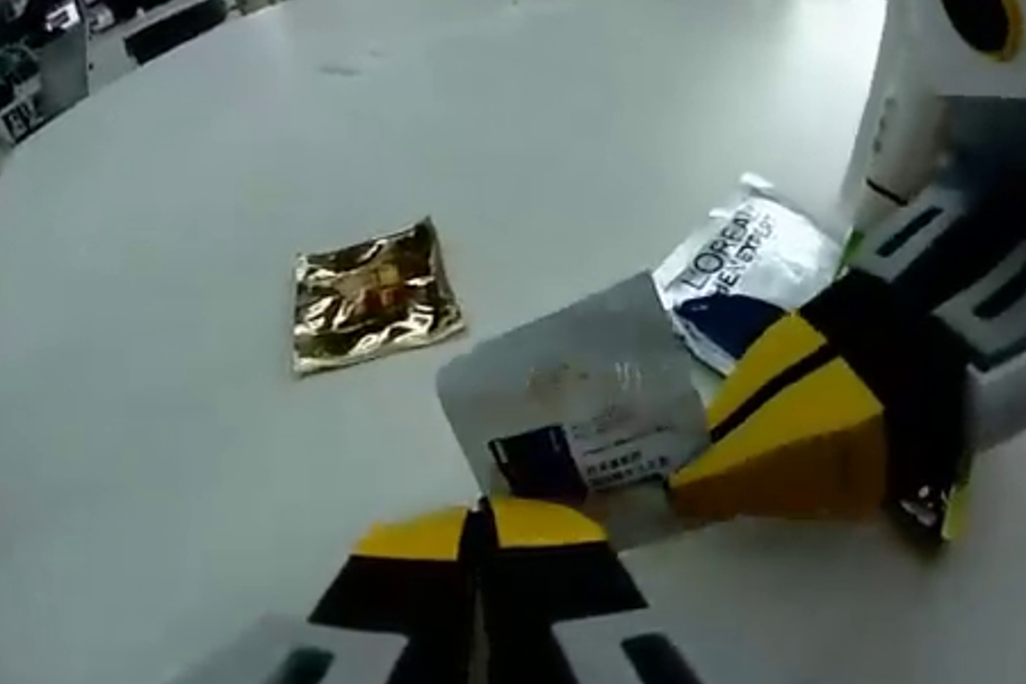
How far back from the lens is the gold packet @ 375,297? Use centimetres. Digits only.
18.6

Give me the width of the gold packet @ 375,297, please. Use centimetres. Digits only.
6.3

